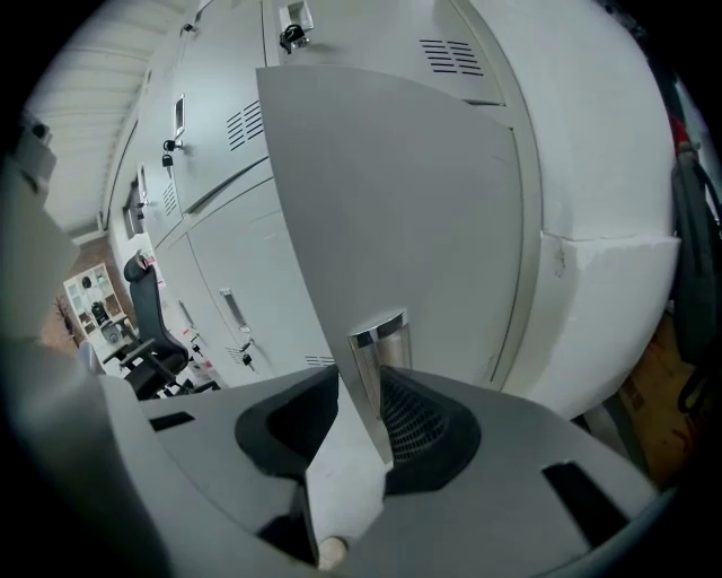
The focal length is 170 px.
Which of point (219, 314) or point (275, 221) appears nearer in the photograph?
point (275, 221)

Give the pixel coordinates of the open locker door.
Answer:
[395, 203]

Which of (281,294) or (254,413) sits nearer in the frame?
(254,413)

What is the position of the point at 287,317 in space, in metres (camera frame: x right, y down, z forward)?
(-0.137, 0.057, 0.294)

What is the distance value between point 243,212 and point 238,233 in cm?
3.6

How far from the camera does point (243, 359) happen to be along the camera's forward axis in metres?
0.338

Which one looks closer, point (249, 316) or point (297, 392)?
point (297, 392)

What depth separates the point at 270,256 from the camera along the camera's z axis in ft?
0.811

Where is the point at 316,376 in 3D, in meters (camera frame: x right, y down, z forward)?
(-0.025, 0.049, 0.085)

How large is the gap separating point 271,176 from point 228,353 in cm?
50.4

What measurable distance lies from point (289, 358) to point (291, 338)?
71 mm

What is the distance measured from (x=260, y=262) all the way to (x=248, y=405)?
0.841ft

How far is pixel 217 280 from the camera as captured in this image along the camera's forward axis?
29.7 centimetres

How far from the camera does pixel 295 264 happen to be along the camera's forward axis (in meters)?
0.245

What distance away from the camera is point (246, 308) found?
0.310m

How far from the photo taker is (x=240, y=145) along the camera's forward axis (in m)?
0.176

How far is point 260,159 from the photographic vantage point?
0.605 feet

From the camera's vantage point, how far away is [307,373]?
0.289ft
